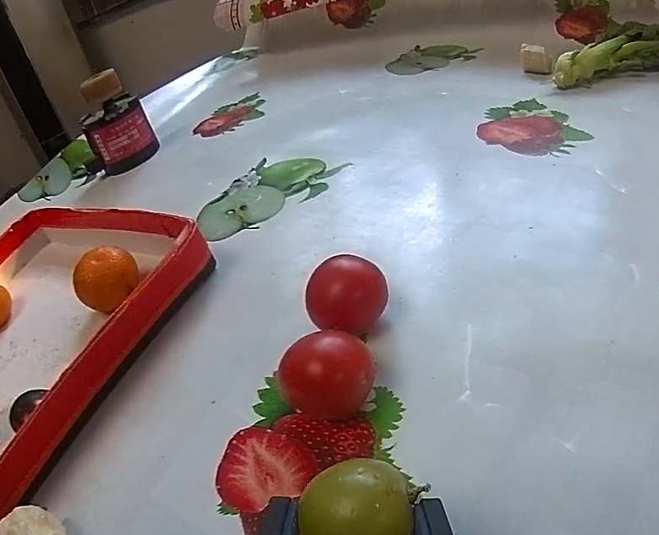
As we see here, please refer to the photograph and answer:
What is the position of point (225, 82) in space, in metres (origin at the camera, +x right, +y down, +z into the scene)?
(-0.119, -0.219, 0.572)

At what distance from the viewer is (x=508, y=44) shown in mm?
474

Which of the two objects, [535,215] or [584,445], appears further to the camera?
[535,215]

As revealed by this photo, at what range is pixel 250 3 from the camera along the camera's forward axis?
1.801 feet

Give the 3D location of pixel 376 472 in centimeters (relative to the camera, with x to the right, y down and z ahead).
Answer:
(1.1, 4.6, 11.1)

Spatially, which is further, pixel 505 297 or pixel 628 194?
pixel 628 194

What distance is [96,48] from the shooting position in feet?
6.298

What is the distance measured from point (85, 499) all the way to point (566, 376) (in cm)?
19.3

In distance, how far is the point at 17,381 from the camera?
9.69 inches

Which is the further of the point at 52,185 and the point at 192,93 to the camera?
the point at 192,93

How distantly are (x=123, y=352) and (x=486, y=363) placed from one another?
0.157m

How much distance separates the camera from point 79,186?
45.4 cm

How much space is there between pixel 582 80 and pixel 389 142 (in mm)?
182

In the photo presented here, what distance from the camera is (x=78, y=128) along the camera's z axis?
6.040 feet

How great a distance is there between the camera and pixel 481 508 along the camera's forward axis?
0.141 m

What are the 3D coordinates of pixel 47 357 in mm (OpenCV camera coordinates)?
(-155, 42, 253)

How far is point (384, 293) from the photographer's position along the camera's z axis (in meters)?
0.202

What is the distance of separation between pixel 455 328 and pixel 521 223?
0.076 meters

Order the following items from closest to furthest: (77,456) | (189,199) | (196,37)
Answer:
(77,456) < (189,199) < (196,37)

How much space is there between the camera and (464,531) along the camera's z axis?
0.448 ft

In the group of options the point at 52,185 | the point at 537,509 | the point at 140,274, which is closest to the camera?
the point at 537,509

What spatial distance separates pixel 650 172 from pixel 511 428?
192mm

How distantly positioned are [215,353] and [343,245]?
0.083 m
